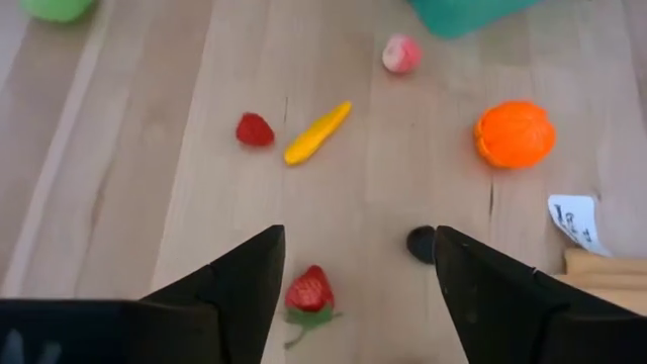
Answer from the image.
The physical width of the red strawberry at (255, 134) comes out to 0.024 m.
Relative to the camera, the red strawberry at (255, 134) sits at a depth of 0.233 m.
